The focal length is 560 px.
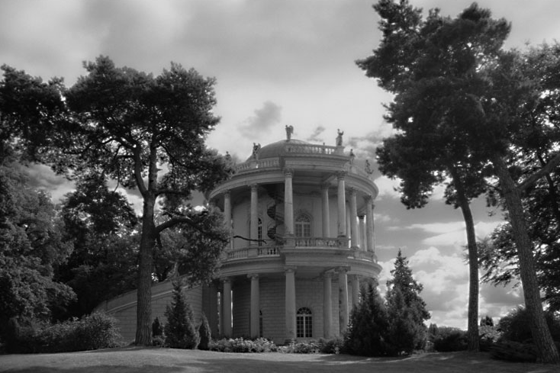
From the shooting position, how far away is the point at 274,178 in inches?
1562

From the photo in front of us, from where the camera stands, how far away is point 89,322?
90.6ft

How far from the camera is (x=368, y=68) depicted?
2611 cm

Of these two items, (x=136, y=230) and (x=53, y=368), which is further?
(x=136, y=230)

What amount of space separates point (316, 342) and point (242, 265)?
10.1 meters

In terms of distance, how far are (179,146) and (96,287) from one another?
26.5 meters

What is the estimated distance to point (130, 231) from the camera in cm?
4164

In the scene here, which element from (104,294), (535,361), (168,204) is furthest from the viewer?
(104,294)

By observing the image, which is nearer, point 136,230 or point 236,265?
point 236,265

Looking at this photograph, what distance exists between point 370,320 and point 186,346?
8439 mm

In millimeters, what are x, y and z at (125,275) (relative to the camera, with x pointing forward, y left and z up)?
(49299, 13658, -7892)

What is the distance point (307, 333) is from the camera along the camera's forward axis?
4001cm

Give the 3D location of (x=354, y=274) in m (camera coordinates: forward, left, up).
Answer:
(39.36, -5.25, -6.24)

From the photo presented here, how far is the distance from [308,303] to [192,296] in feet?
27.2

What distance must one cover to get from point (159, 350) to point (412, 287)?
47.2 metres

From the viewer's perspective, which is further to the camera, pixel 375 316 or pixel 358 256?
pixel 358 256

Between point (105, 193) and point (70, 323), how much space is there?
8406 millimetres

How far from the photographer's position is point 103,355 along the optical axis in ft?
61.7

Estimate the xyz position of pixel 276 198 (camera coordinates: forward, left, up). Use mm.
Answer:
(42688, 263, -935)

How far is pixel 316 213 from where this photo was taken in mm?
43037

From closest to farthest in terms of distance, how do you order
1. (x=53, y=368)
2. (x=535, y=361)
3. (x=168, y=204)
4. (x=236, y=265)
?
(x=53, y=368) → (x=535, y=361) → (x=168, y=204) → (x=236, y=265)

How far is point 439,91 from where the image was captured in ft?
75.5

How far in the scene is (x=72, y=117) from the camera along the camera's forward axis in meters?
25.2
